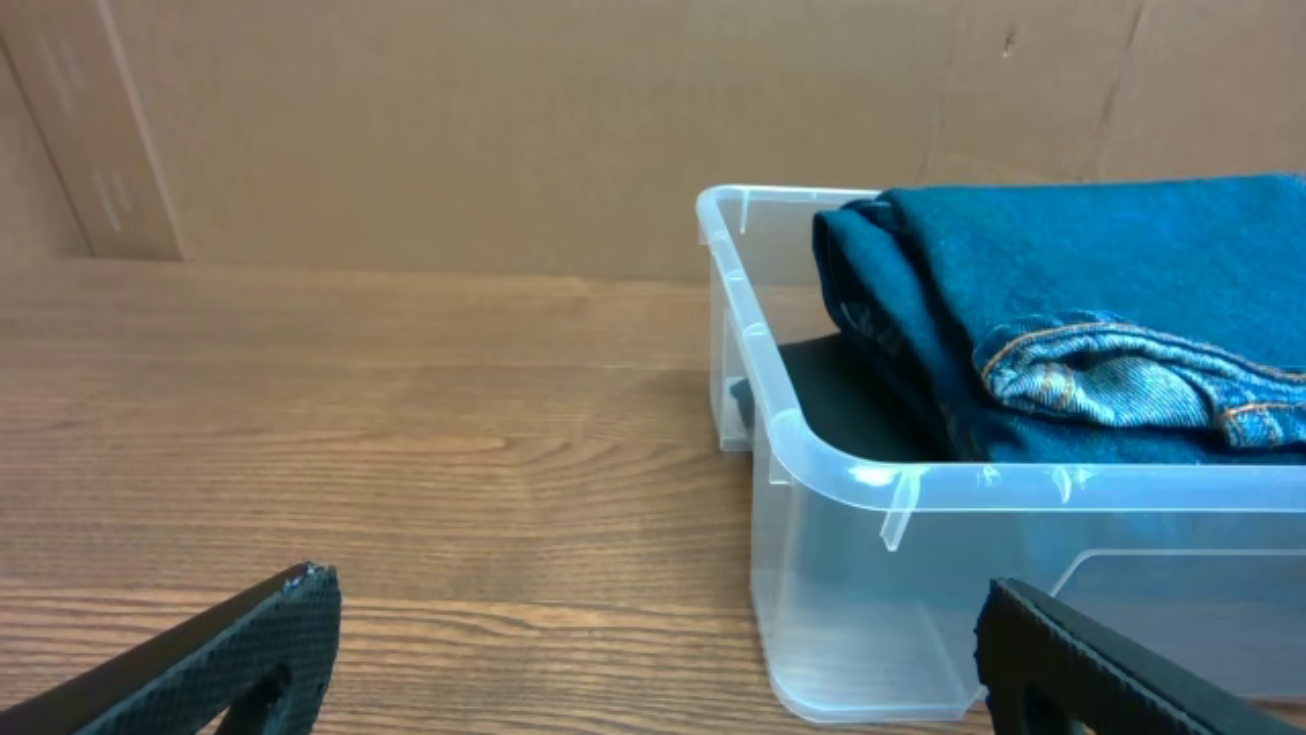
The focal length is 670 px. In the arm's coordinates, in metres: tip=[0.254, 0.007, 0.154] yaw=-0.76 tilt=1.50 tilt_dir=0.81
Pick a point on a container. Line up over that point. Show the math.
Container: pixel (1164, 544)
Spot straight below the gripper: below the image
Offset right in the image ≈ 0.153 m
Offset up in the image ≈ 0.076 m
Image right, in the arm's axes = (cos(yaw), sin(yaw)) = (cos(-0.76), sin(-0.76)) = (0.725, -0.689)
Image up, in the arm's axes = (-sin(yaw), cos(yaw)) = (0.689, 0.725)
Move = offset right × image right + offset up × image up = 0.153 × (0.725, -0.689) + 0.076 × (0.689, 0.725) = (0.163, -0.050) m
New position = tip + move = (0.254, 0.007) + (0.163, -0.050) = (0.417, -0.043) m
Length of the move = √(0.163² + (-0.050)²) = 0.170 m
Already lined up (within 0.02 m)? 0.170 ≥ 0.02, so no
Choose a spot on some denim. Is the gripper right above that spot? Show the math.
Denim: pixel (1153, 268)
Spot straight below the gripper: below the image
Offset right in the image ≈ 0.235 m
Offset up in the image ≈ 0.226 m
Image right, in the arm's axes = (cos(yaw), sin(yaw)) = (cos(-0.76), sin(-0.76)) = (0.725, -0.689)
Image up, in the arm's axes = (-sin(yaw), cos(yaw)) = (0.689, 0.725)
Move = offset right × image right + offset up × image up = 0.235 × (0.725, -0.689) + 0.226 × (0.689, 0.725) = (0.326, 0.002) m
New position = tip + move = (0.254, 0.007) + (0.326, 0.002) = (0.580, 0.009) m
Length of the move = √(0.326² + 0.002²) = 0.326 m
Lined up (within 0.02 m)? 0.326 ≥ 0.02, so no
